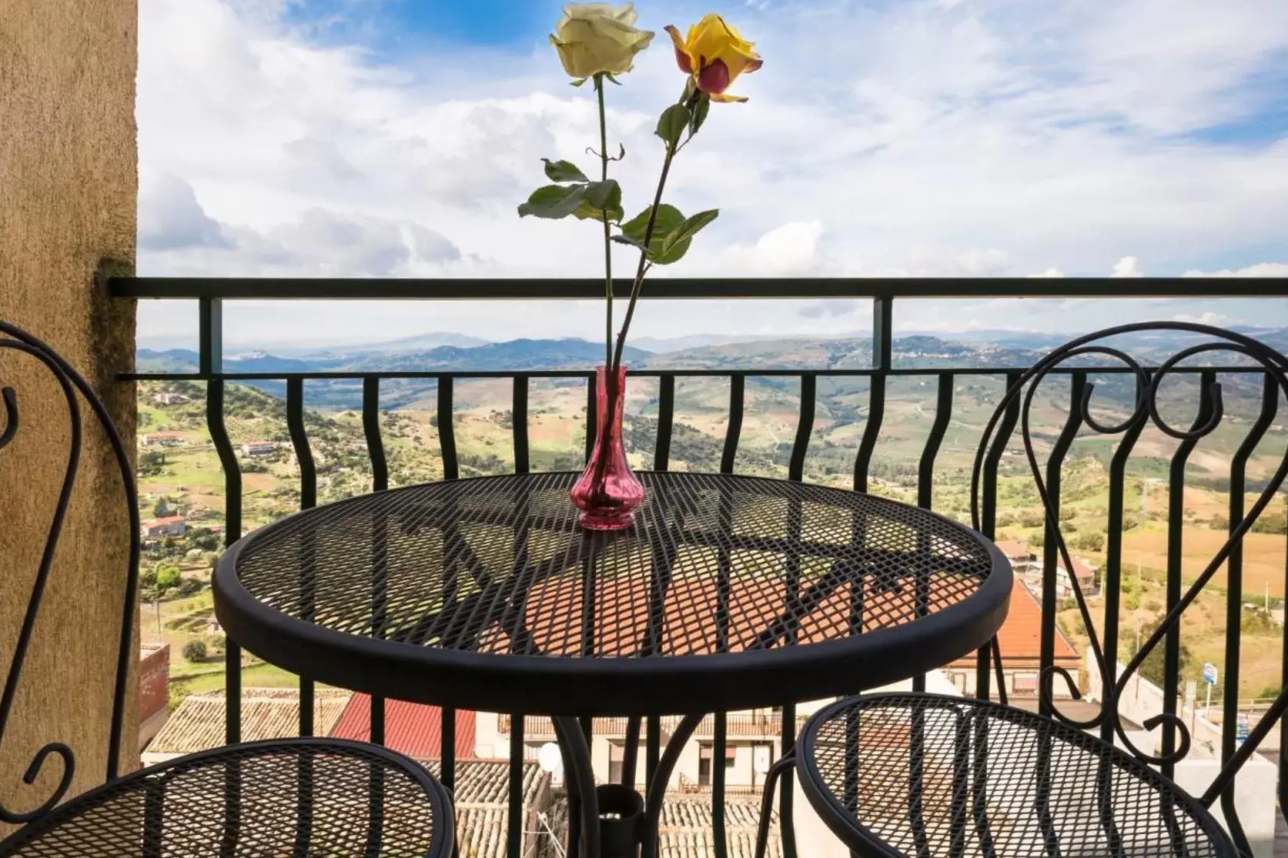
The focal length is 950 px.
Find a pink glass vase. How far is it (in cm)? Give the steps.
Pixel: (608, 465)
Opposite edges: (605, 365), (605, 531)
Size in pixels = 531 - 365 = 166 px
Physical size ≈ 14.4 cm
Depth = focal length · physical size / size in pixels = 950 · 14.4 / 166 = 82.4 cm
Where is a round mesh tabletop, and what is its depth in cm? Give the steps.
Pixel: (611, 592)
Opposite edges: (220, 599), (1008, 592)
Size in pixels = √((1008 - 220)² + (599 - 592)²) = 788 px
Physical size ≈ 56.7 cm
Depth = focal length · physical size / size in pixels = 950 · 56.7 / 788 = 68.4 cm
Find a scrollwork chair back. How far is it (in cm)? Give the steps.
Pixel: (1180, 435)
Opposite edges: (1162, 322), (1204, 803)
Size in pixels = √((1204 - 1162)² + (803 - 322)²) = 483 px
Physical size ≈ 45.3 cm
Depth = focal length · physical size / size in pixels = 950 · 45.3 / 483 = 89.1 cm
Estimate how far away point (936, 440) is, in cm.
119.1
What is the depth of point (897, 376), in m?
1.158
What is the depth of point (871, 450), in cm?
120.8
